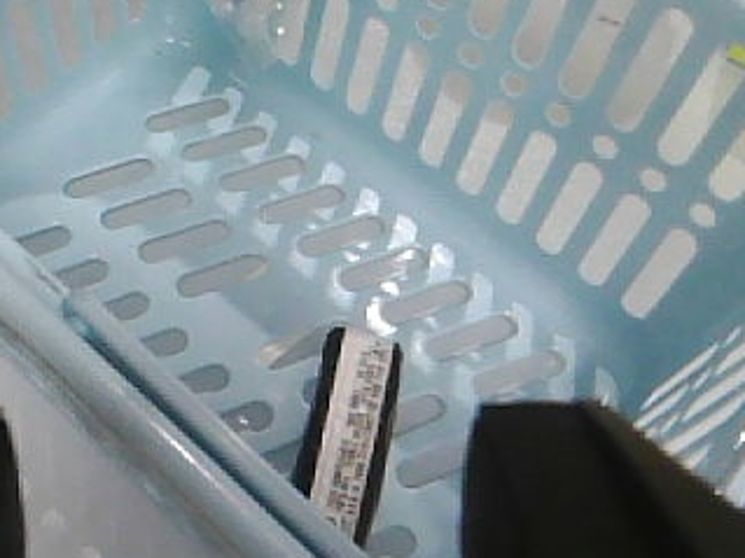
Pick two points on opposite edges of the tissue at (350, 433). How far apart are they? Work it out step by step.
Physical size ≈ 2.7 cm
Endpoints: (307, 423), (391, 443)
Apparent size = √((391 − 307)² + (443 − 423)²) = 86 px
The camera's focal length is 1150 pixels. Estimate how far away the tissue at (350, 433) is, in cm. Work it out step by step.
Depth = focal length × physical size ÷ apparent size = 1150 × 2.7 ÷ 86 = 36.1 cm
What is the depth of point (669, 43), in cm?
35.0
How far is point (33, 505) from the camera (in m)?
0.412
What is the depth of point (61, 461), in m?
0.421
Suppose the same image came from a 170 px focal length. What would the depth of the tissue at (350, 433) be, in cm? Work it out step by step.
Depth = focal length × physical size ÷ apparent size = 170 × 2.7 ÷ 86 = 5.3 cm
